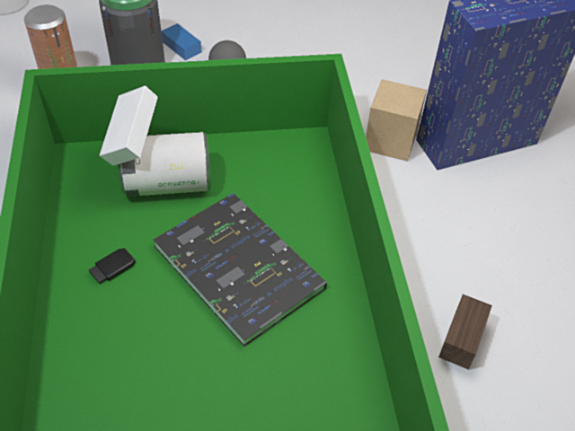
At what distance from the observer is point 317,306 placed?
0.813 m

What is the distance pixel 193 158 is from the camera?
34.06 inches

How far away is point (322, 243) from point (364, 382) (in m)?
0.188

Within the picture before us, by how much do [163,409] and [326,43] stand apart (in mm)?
654

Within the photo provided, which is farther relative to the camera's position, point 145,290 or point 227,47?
point 227,47

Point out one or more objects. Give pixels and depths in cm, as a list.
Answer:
- book [240, 268]: 82.7 cm
- box [394, 119]: 92.4 cm
- block [181, 41]: 109.2 cm
- can [49, 37]: 93.4 cm

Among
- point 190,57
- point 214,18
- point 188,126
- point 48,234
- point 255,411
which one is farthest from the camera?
point 214,18

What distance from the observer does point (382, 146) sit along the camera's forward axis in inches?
38.03

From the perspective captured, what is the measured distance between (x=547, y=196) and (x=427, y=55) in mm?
319

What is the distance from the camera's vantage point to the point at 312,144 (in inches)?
38.73

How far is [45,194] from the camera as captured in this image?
888 millimetres

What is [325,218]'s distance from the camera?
898 mm

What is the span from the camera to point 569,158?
0.987 metres

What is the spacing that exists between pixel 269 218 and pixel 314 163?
0.114m

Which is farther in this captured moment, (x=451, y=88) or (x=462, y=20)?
(x=451, y=88)

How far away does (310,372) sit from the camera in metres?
0.759

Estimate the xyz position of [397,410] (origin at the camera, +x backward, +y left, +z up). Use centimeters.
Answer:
(-72.3, -11.2, -19.8)

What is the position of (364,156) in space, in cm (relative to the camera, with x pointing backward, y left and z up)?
(-80.6, -8.7, 6.7)
